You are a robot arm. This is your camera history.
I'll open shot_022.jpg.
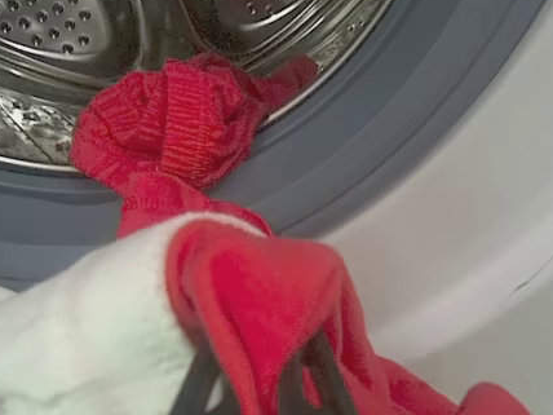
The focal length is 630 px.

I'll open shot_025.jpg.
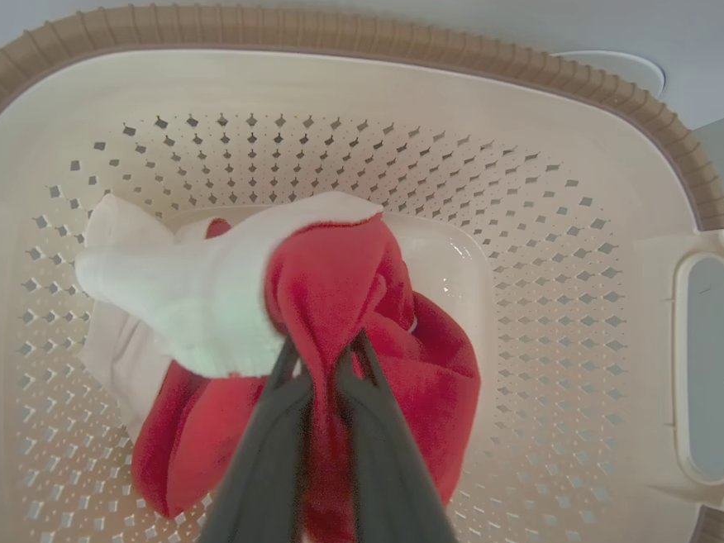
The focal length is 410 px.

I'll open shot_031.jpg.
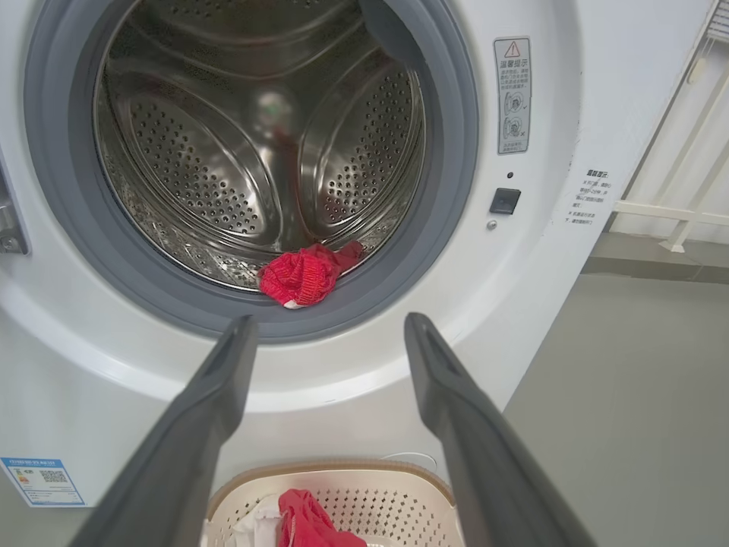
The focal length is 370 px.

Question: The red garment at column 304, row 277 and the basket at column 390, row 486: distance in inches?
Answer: Around 11.6 inches

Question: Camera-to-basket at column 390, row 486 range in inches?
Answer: Around 18.1 inches

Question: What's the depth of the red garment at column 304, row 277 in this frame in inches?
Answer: Around 15.3 inches

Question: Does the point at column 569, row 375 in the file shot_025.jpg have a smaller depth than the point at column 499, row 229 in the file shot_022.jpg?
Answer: Yep

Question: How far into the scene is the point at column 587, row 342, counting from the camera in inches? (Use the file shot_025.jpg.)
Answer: Around 7.2 inches

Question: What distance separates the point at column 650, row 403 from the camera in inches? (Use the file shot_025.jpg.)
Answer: Around 6.2 inches

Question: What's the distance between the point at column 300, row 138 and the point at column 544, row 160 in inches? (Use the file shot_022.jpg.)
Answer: Around 3.9 inches

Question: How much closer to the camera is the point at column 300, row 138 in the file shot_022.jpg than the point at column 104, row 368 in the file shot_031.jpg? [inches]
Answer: 2.5 inches

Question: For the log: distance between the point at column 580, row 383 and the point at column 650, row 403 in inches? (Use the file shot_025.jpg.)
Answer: Around 1.1 inches

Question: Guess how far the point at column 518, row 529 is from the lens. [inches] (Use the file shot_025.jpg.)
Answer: Around 6.9 inches

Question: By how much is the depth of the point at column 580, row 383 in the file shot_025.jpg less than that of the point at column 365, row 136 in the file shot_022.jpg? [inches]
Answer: 2.1 inches

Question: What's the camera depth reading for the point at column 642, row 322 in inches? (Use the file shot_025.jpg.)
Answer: Around 6.5 inches

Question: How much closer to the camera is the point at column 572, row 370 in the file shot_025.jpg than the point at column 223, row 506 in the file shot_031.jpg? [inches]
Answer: 7.5 inches

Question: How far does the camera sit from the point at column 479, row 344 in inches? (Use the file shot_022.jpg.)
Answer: Around 11.4 inches

